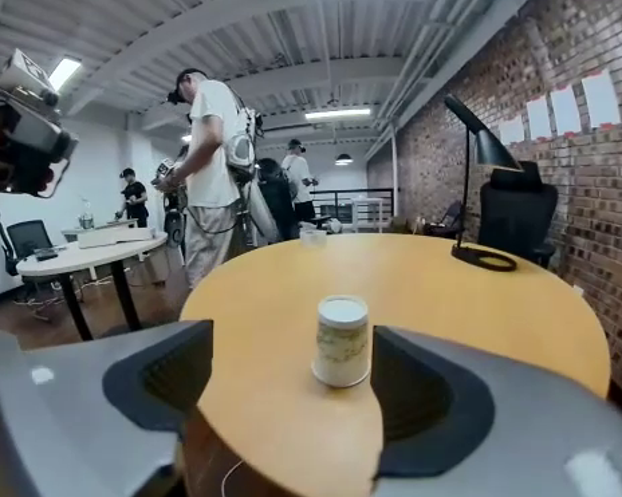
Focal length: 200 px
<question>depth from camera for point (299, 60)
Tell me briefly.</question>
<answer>Point (299, 60) has a depth from the camera of 2.20 m.</answer>
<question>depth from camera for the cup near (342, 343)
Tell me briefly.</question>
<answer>The cup near (342, 343) has a depth from the camera of 0.20 m.</answer>
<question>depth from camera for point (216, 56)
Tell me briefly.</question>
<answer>Point (216, 56) has a depth from the camera of 1.83 m.</answer>
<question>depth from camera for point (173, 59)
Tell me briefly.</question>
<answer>Point (173, 59) has a depth from the camera of 1.64 m.</answer>
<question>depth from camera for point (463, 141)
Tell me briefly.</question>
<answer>Point (463, 141) has a depth from the camera of 1.86 m.</answer>
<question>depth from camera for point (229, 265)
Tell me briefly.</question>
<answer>Point (229, 265) has a depth from the camera of 0.61 m.</answer>
